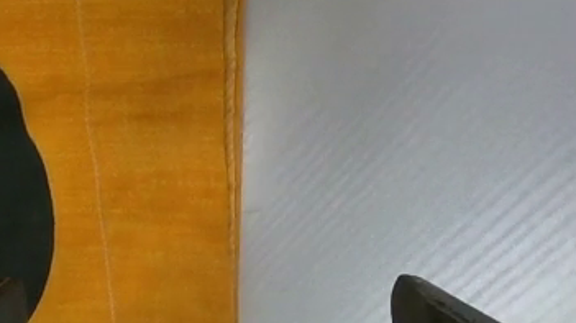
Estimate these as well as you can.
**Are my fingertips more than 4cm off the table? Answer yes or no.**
Yes.

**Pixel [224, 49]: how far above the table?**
0.0cm.

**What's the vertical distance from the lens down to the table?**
19.7cm.

